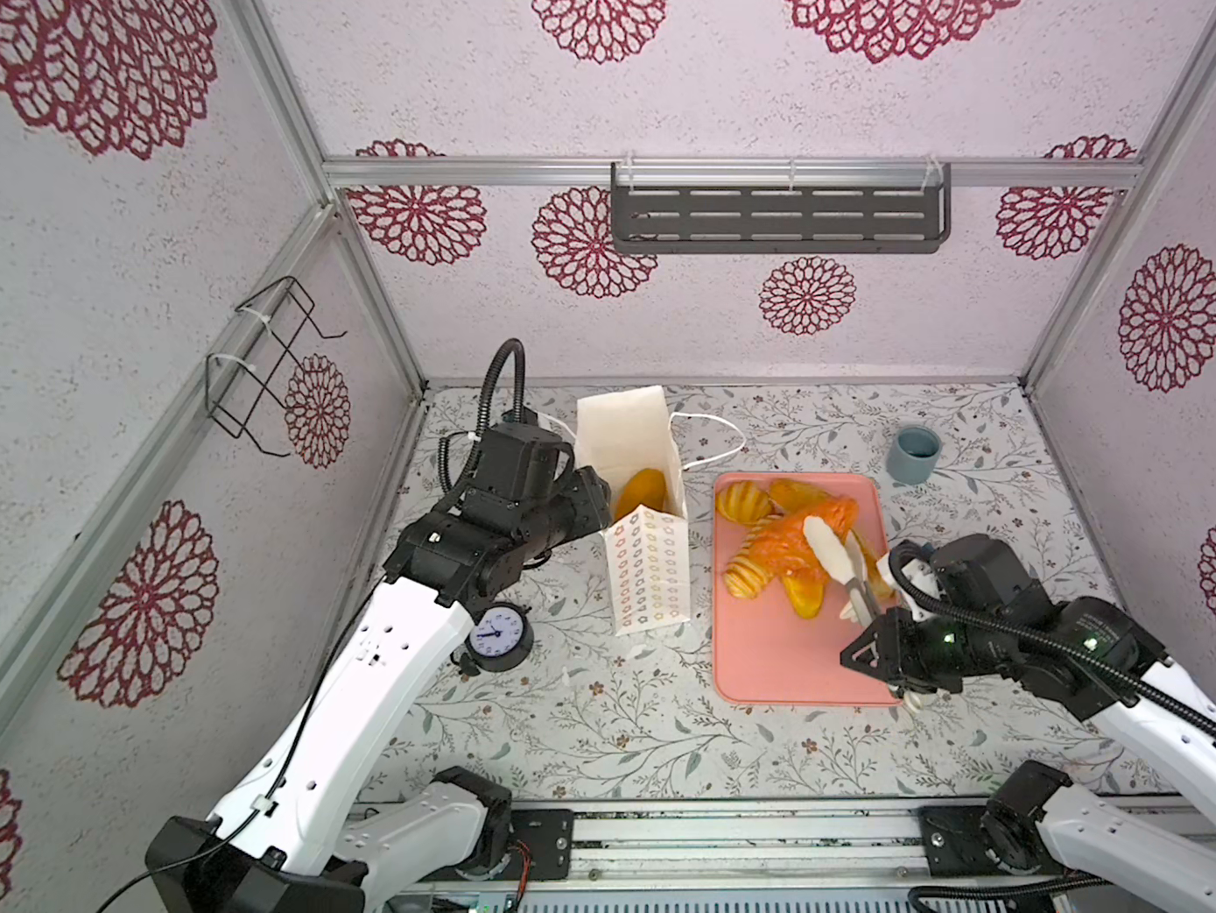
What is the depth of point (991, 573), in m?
0.537
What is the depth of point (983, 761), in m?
0.815
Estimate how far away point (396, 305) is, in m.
1.143
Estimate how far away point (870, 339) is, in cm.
122.3
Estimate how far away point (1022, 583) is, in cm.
54.5
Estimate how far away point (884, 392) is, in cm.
123.3
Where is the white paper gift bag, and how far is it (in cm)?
(647, 553), 80.1 cm
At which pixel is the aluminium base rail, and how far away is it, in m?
(957, 842), 0.751 m
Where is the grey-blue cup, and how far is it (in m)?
(913, 456), 1.049 m
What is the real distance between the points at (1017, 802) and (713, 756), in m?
0.346
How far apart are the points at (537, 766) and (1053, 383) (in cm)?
111.0
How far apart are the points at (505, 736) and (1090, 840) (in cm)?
65.1
